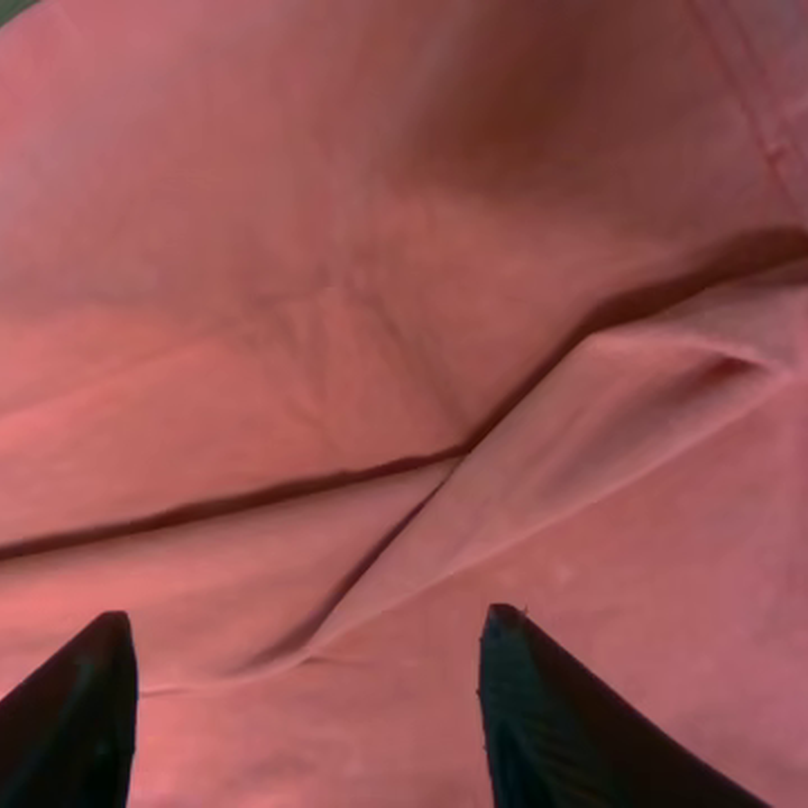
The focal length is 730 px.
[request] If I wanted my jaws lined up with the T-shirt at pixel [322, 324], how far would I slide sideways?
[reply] 5 mm to the right
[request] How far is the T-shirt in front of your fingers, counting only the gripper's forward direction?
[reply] around 143 mm
